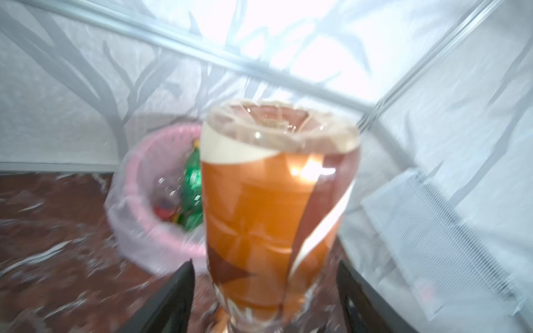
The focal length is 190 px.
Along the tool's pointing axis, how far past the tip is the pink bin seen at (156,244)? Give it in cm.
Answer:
About 13.6 centimetres along the axis.
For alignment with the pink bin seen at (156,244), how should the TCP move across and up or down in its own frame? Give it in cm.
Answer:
Move the gripper 15.7 centimetres left and 13.1 centimetres down.
